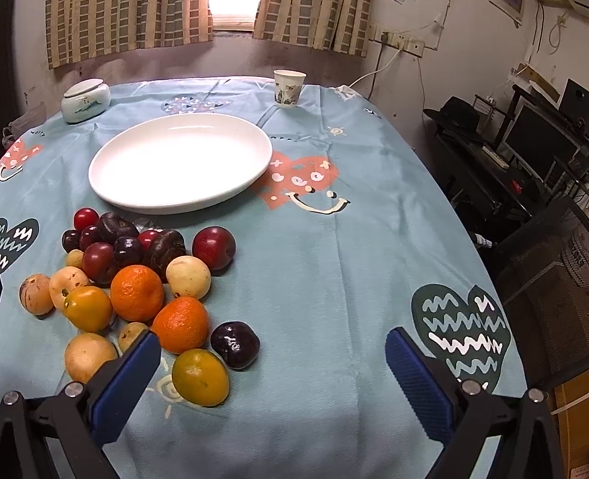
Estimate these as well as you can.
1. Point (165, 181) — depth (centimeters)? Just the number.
31.6
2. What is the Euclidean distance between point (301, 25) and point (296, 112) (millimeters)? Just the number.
609
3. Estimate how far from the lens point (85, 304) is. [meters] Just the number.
0.152
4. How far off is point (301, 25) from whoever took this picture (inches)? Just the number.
31.5
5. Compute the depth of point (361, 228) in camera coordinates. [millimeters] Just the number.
312
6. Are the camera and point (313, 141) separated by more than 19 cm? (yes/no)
Yes
